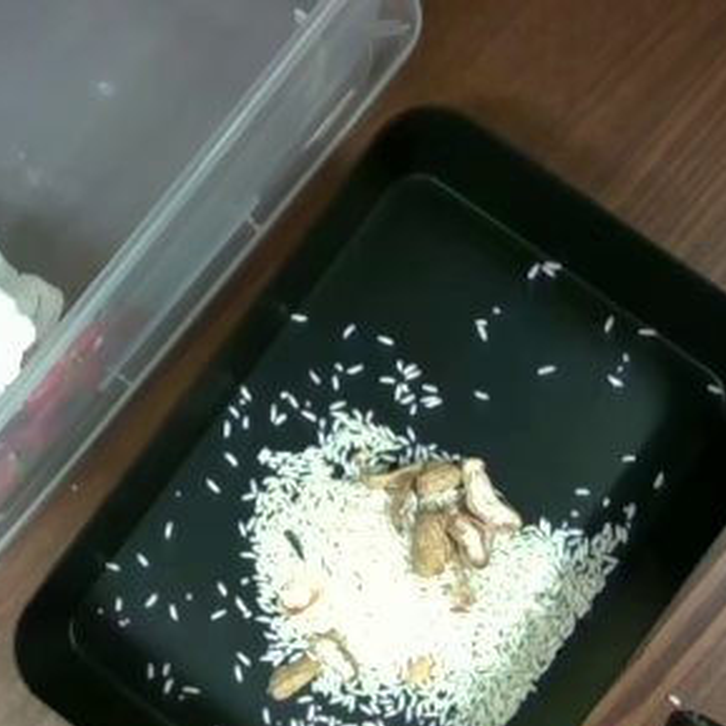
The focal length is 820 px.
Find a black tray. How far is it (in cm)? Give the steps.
Pixel: (450, 214)
Edge pixels: (210, 369), (616, 673)
Apparent size = √((616 − 210)² + (673 − 369)²) = 507 px
True size ≈ 19.5 cm
Depth = focal length × true size ÷ apparent size = 820 × 19.5 ÷ 507 = 31.5 cm
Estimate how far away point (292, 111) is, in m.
0.283
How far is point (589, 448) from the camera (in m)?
0.328
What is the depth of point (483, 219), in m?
0.335
